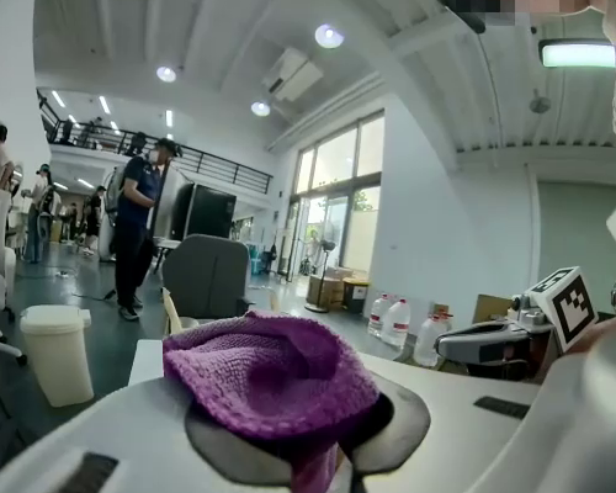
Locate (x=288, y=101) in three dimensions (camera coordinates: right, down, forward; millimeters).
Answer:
(-528, -4433, 4940)

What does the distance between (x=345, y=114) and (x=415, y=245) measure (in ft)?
12.194

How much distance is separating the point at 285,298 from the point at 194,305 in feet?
8.419

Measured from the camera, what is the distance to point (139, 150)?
4.118m

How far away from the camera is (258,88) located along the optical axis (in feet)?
15.557

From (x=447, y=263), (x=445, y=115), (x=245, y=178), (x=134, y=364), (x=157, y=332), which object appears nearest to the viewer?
(x=134, y=364)

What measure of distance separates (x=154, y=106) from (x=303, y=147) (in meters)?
5.065

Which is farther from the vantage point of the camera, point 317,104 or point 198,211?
point 317,104

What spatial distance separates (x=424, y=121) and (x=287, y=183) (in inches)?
188.72

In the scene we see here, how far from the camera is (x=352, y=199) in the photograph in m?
4.244

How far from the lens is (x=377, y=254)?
316.7cm

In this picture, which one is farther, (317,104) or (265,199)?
(265,199)

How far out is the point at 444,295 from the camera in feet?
7.375

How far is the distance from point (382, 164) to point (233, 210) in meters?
2.987

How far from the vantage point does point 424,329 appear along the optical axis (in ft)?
5.649

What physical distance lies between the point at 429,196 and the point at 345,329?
7.625 feet

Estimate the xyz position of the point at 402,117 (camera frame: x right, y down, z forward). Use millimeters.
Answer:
(1815, -2471, 3032)

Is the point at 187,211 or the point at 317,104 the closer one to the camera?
the point at 187,211

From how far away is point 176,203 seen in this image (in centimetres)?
110.3

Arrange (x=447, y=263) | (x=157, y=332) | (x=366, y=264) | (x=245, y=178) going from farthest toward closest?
(x=245, y=178) > (x=366, y=264) > (x=447, y=263) > (x=157, y=332)

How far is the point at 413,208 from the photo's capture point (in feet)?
9.120

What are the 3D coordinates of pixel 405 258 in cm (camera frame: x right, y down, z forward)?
(153.5, 17.2, 277.1)

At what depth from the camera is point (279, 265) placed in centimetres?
565.3
